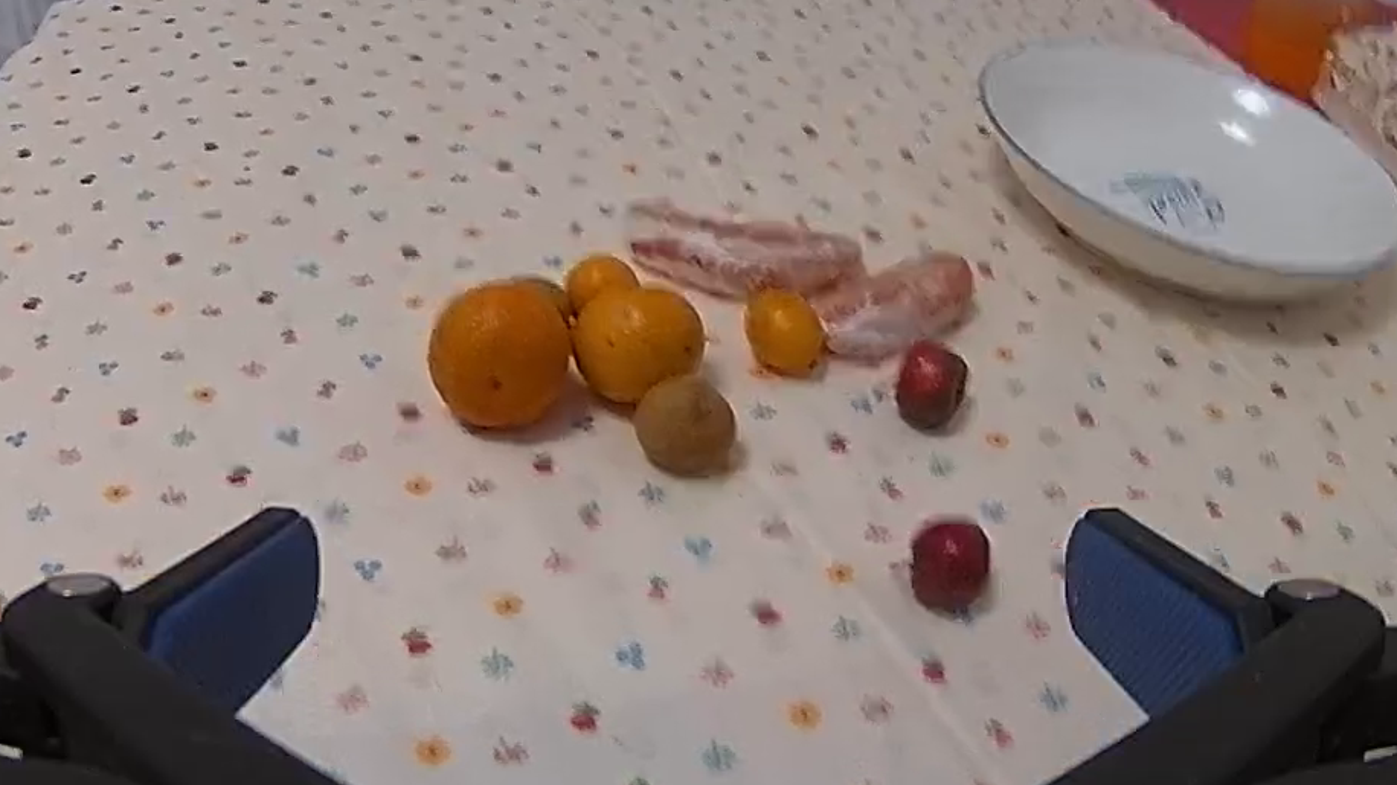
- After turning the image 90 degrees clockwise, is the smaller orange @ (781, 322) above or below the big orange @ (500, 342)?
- below
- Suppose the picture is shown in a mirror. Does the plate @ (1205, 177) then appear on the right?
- no
